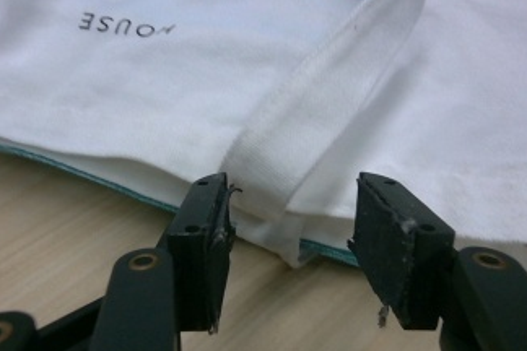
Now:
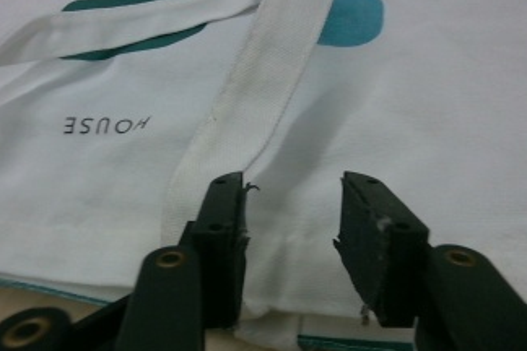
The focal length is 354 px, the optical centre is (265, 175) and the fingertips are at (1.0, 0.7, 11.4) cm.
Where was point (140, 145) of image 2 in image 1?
[161, 49]
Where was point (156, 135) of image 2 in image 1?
[180, 42]
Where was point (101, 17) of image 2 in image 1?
out of view
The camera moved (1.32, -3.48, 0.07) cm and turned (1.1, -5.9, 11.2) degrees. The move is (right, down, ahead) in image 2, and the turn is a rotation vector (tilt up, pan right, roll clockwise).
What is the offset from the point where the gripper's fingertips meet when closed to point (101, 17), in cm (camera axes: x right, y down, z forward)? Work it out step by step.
In image 1: out of view, so can't triangulate
Estimated depth ~ 26.5 cm
Right of the camera ~ -12.4 cm
Down from the camera ~ -12.0 cm
From the fingertips = (right, down, depth) - fingertips = (-12.4, -12.0, 26.5) - (1.0, 0.7, 11.4) = (-13.4, -12.7, 15.1) cm
If I closed now, would that point be between the fingertips? no
